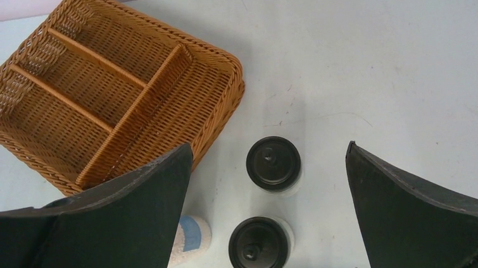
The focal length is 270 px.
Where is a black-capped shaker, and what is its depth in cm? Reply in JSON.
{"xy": [272, 162], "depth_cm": 30.4}
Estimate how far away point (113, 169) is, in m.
0.428
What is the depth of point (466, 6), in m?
0.461
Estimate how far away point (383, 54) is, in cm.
45.2
